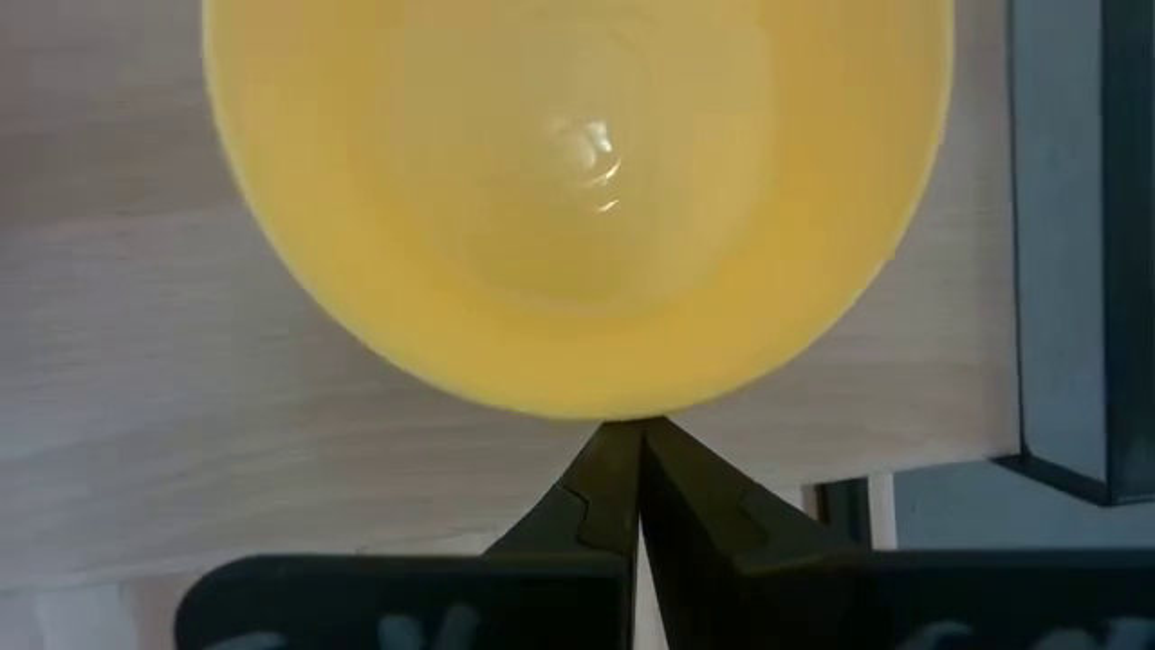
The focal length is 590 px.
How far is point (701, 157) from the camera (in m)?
0.140
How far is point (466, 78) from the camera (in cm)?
13.7
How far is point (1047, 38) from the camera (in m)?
0.149
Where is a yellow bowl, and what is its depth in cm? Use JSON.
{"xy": [583, 190], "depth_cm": 14.3}
